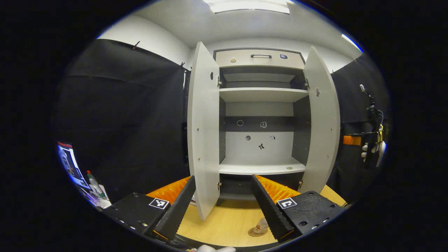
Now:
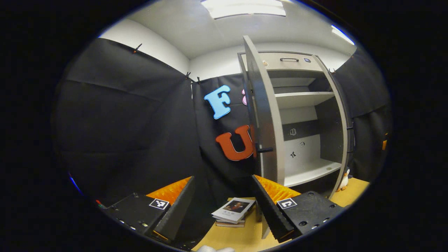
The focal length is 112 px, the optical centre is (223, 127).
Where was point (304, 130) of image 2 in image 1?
[276, 125]
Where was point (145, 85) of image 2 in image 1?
[141, 76]
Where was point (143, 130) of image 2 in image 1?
[137, 112]
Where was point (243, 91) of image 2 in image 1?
hidden
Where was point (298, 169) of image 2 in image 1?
[264, 161]
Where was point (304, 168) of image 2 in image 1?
[271, 161]
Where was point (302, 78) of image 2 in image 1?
[277, 74]
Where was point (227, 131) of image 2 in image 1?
hidden
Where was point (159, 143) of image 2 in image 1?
[149, 122]
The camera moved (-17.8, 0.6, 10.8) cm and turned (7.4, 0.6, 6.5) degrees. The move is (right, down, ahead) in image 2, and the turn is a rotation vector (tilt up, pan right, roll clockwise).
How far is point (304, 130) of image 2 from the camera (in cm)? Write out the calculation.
In image 1: (276, 125)
Lens distortion: too large to triangulate
Depth ~ 58.5 cm
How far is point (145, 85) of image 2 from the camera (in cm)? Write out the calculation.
In image 1: (141, 76)
Lens distortion: too large to triangulate
Depth ~ 53.4 cm
